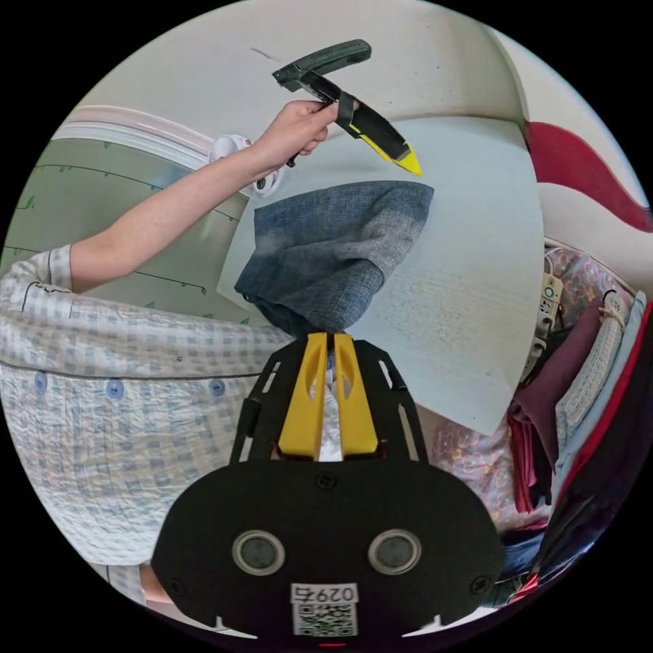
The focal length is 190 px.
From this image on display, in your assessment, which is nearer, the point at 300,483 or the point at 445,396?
the point at 300,483

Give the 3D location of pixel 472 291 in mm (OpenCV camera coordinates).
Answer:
(218, -59, 234)

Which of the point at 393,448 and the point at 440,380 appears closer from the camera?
the point at 393,448

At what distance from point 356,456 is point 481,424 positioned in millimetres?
288

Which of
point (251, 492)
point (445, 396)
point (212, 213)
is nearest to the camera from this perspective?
point (251, 492)

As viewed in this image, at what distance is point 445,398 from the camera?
252 mm

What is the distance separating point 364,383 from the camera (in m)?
0.082

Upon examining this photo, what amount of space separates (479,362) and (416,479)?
0.269 m

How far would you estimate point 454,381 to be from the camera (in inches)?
9.70

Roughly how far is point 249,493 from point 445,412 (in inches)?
12.05

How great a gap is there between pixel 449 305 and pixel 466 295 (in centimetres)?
3.1

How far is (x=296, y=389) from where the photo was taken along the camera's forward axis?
0.264ft

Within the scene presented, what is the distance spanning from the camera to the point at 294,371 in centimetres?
8.9

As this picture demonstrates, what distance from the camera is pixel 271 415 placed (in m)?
0.069

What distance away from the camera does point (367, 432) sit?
0.205ft

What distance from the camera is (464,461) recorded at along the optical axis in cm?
42.2

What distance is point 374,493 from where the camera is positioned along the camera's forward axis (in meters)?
0.040

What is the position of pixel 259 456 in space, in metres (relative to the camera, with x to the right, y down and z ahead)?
(-0.023, 0.042, 0.054)

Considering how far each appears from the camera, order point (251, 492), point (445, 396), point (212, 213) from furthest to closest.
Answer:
point (212, 213), point (445, 396), point (251, 492)

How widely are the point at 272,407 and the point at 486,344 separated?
11.57 inches

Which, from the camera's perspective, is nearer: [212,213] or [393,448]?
[393,448]

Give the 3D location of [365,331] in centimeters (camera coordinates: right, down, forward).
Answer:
(7.0, 0.1, 34.1)
